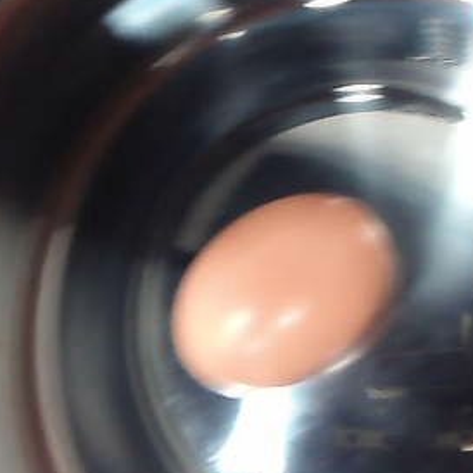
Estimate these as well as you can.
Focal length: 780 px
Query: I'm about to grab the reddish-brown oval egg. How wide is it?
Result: About 4.2cm.
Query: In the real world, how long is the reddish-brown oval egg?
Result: About 6.2cm.
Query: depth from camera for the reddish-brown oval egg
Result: About 18.5cm.
